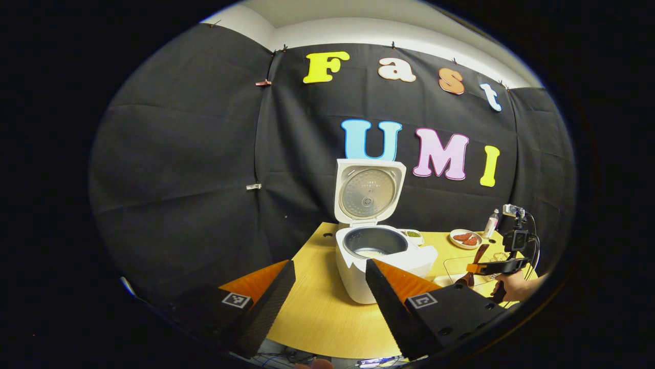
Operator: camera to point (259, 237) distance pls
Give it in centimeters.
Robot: Approximately 95.4 cm.
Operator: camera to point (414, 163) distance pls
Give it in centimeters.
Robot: Approximately 80.2 cm.
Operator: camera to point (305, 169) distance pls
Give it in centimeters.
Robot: Approximately 91.0 cm.
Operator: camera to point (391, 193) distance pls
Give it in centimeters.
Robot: Approximately 54.1 cm.
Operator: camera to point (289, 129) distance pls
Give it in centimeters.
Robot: Approximately 86.8 cm.
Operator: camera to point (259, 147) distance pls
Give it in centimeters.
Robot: Approximately 88.4 cm.
